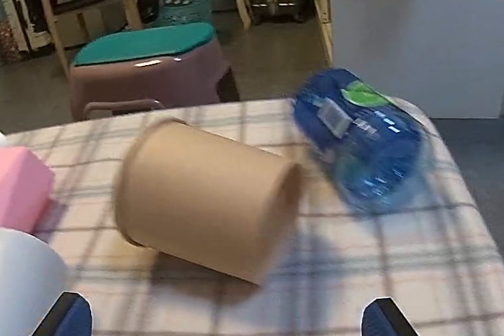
Tell me the distance from the viewpoint to the blue packet at (362, 149).

24.8 centimetres

From this photo, how wide is the tan cup at (208, 199)?

7.3 centimetres

How long is the tan cup at (208, 199)?

11.2 centimetres

